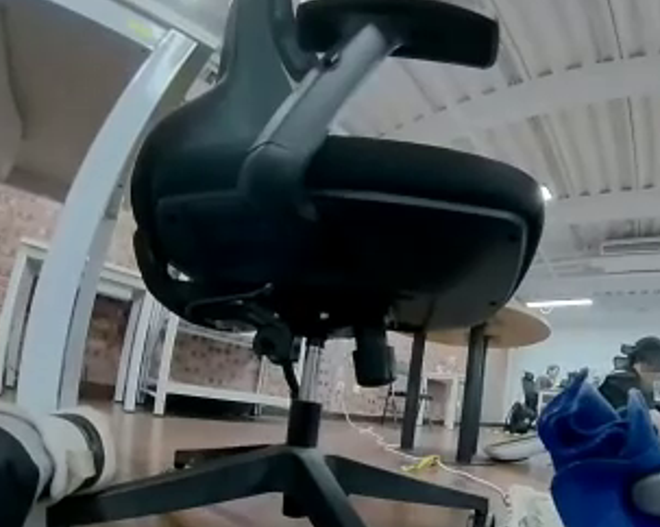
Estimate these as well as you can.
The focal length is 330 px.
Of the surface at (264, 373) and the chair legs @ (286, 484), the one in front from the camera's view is the chair legs @ (286, 484).
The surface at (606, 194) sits 302.6cm from the camera.
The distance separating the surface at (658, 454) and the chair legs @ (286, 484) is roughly 42.5cm.
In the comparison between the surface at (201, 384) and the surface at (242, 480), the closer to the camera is the surface at (242, 480).
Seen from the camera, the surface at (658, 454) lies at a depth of 9.0cm.
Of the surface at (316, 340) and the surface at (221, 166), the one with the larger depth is the surface at (316, 340).
